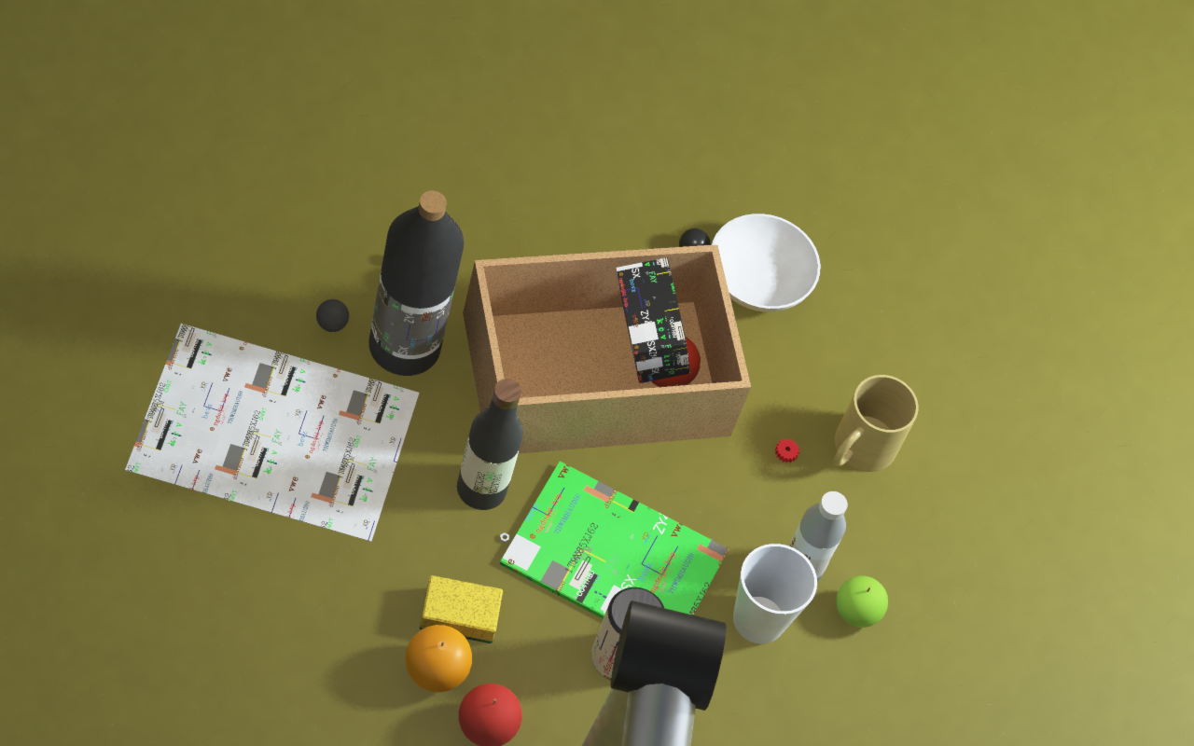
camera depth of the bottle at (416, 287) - 3.18 m
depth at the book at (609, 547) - 3.26 m
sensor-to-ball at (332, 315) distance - 3.33 m
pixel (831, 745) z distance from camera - 3.19 m
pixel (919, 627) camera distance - 3.29 m
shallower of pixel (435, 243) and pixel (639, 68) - Pixel (435, 243)
